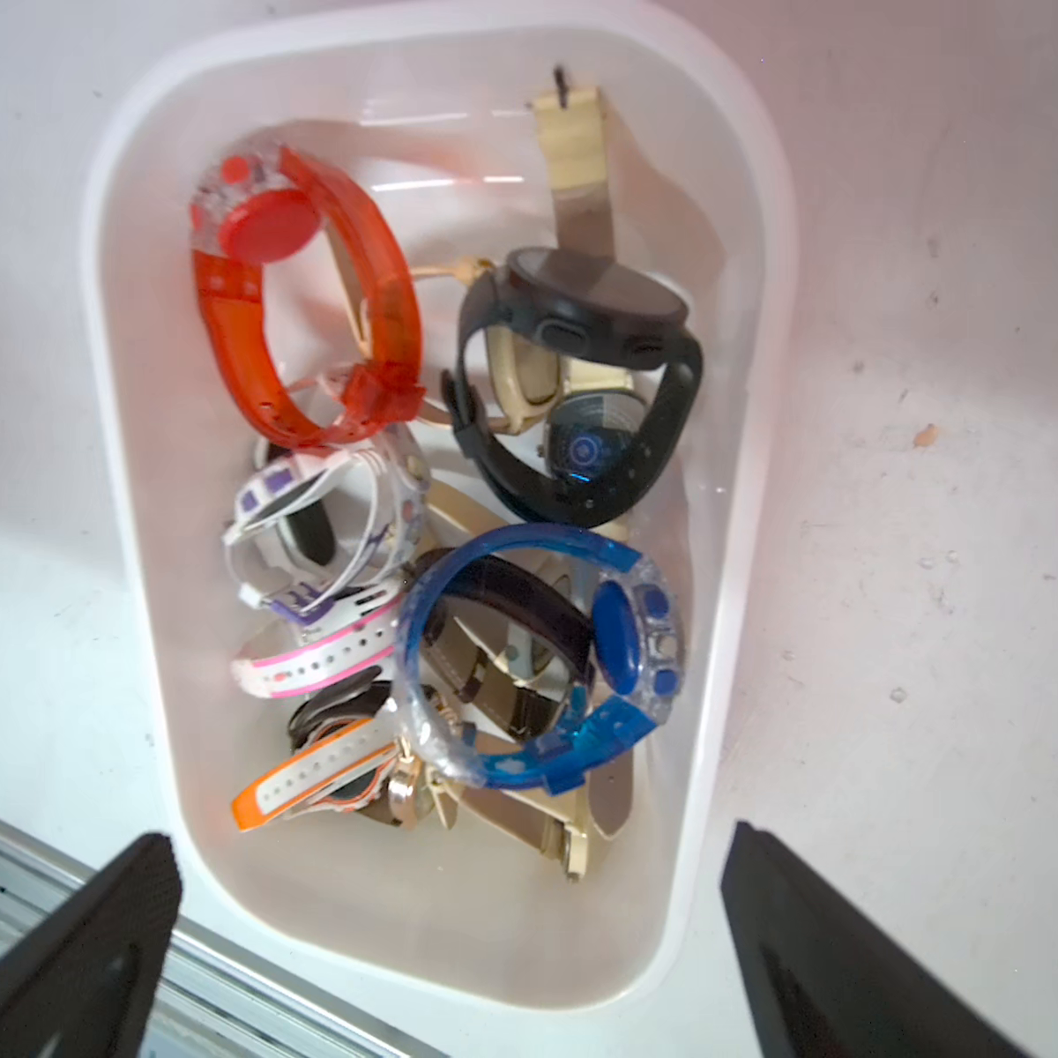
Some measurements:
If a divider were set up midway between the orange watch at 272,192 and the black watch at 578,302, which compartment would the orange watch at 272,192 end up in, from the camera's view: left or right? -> Left.
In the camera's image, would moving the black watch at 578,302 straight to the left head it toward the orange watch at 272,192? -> Yes.
